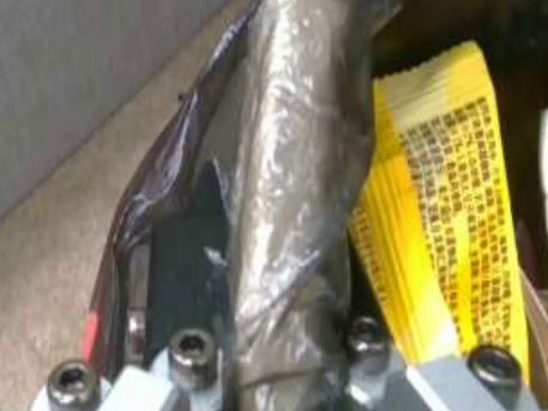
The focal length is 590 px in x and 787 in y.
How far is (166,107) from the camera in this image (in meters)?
0.55

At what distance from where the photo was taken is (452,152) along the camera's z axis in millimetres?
142

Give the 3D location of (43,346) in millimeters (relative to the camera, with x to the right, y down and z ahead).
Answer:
(-180, 84, 431)

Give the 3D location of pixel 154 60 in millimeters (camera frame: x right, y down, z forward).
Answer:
(-111, -100, 524)

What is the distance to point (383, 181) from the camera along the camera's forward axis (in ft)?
0.46

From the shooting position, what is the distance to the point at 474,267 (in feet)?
0.47

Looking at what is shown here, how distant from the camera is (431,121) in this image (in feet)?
0.47

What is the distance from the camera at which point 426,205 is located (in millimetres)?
140

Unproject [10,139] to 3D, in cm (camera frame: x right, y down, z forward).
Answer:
(-20.9, -3.9, 43.2)

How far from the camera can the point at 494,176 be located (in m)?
0.14

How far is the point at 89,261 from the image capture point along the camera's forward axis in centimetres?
46.8

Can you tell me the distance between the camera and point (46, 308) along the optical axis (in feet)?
1.46
